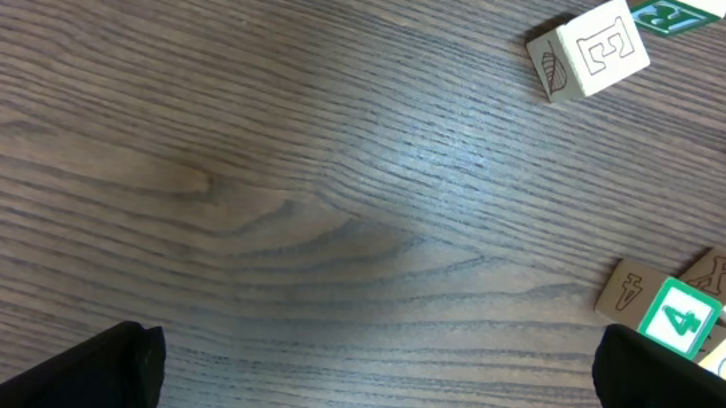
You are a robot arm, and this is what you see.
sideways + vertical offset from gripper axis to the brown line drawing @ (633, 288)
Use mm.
124 millimeters right; 52 millimeters down
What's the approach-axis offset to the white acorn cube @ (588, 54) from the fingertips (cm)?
10.9 centimeters
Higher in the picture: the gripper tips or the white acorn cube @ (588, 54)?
the white acorn cube @ (588, 54)
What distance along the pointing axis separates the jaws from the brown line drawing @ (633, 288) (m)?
0.088 meters
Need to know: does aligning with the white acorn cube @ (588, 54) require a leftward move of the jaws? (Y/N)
N
